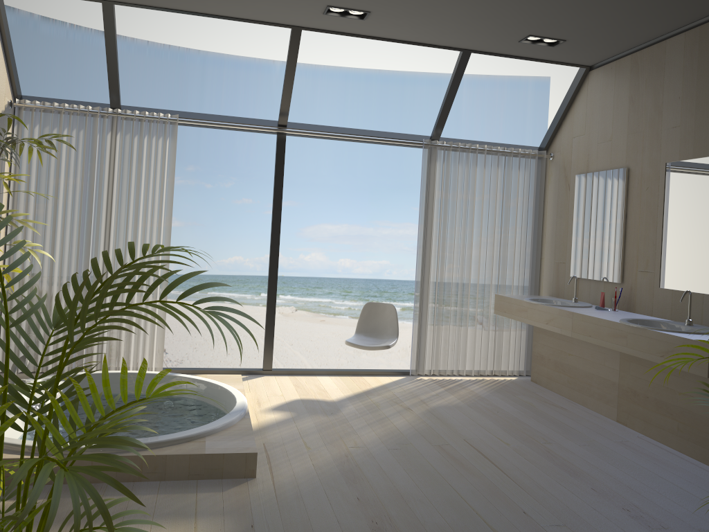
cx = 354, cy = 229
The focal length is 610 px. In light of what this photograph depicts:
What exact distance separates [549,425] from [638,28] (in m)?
2.79

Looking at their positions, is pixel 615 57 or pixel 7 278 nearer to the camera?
pixel 7 278

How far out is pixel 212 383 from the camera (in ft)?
13.7

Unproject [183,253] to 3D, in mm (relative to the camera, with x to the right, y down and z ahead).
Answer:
(-4136, 598, 14853)

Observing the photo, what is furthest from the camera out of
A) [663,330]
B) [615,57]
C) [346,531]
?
[615,57]

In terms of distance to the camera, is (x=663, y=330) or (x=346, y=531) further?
(x=663, y=330)

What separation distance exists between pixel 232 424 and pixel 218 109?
12659 millimetres

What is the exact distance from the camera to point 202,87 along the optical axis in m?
15.0

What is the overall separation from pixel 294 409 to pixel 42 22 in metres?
12.3

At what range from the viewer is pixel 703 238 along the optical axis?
153 inches

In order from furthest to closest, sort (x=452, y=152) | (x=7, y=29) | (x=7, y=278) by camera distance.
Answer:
(x=452, y=152)
(x=7, y=29)
(x=7, y=278)

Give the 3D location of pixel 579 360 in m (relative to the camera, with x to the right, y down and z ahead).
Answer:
(1.78, 1.04, 4.84)

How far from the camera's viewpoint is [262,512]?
2.65 metres

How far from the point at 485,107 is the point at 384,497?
45.4ft

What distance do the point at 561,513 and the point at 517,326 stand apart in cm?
290

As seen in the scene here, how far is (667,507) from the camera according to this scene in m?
2.95

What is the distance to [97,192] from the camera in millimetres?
4803

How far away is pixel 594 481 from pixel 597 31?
117 inches

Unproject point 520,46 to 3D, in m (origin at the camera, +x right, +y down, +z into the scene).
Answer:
(1.28, -1.41, 4.73)

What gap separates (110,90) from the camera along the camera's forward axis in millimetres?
4780

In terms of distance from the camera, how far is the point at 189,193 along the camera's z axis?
14.9m

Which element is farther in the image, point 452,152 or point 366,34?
point 452,152

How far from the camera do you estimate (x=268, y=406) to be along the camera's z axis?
4259 mm
